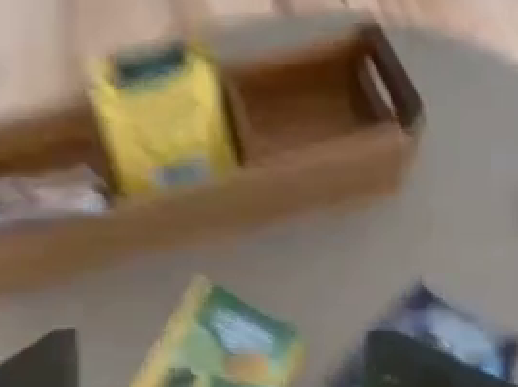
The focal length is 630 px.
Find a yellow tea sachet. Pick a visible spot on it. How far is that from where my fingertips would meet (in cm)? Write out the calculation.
Where the fingertips would meet: at (230, 357), depth ≈ 10.9 cm
Yellow tea sachet: at (160, 116), depth ≈ 33.3 cm
Forward = object depth − fingertip depth = 33.3 − 10.9 = 22.4 cm
Right of the fingertips ≈ -1.5 cm
Down from the fingertips ≈ -9.0 cm
Distance = √(forward² + right² + down²) = √(22.4² + (-1.5)² + (-9.0)²) = 24.2 cm
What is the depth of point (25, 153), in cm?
35.4
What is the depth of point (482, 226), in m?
0.342
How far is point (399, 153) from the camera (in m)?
0.322
